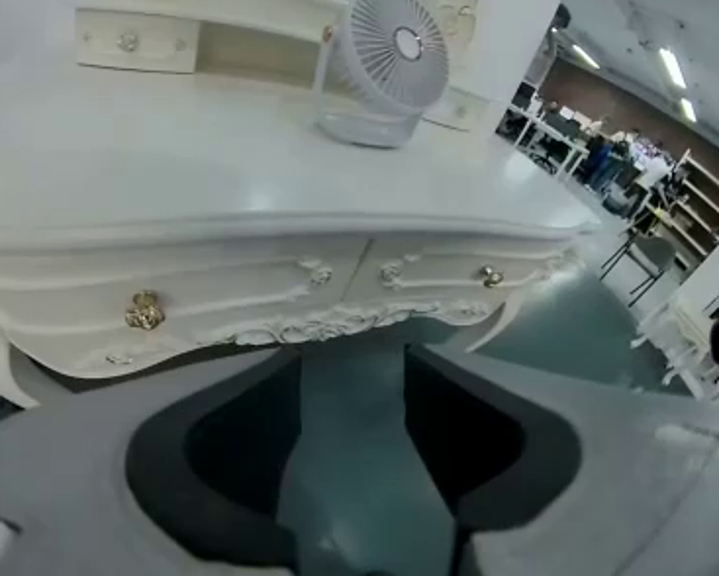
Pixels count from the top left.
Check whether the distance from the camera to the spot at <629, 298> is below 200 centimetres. No.
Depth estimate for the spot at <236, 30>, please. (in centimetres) 27.7 centimetres.
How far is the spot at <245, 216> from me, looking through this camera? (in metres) 0.190 metres.
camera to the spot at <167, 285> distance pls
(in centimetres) 21.9 centimetres.
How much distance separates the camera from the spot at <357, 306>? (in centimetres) 38.9 centimetres.
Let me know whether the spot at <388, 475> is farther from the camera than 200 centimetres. No.
